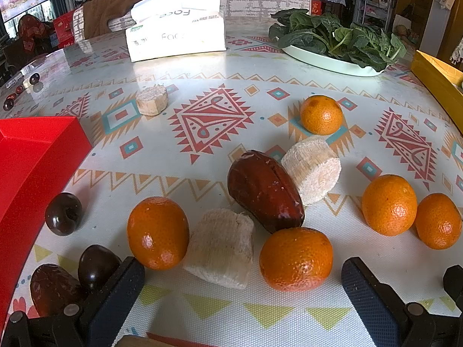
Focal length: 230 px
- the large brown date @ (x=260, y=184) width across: 26 mm.
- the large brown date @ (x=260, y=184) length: 45 mm.
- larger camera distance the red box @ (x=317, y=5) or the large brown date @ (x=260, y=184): The red box.
